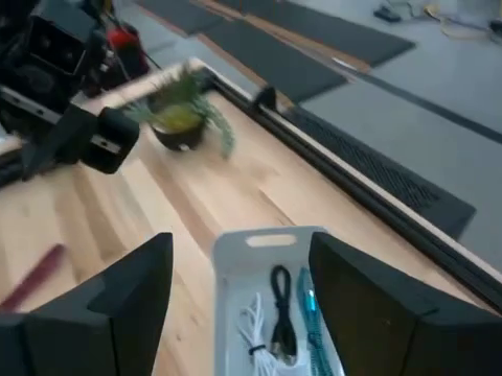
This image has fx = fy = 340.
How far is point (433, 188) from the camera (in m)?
0.802
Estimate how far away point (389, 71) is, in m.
2.215
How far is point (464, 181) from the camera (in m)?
1.534
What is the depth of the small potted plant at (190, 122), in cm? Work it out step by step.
Real size ≈ 11.6 cm
Endpoints: (163, 144), (213, 105)
Size in the image = √((213 - 163)² + (144 - 105)²) = 63 px
Distance from the camera = focal length · real size / size in the image = 340 · 11.6 / 63 = 62.6 cm
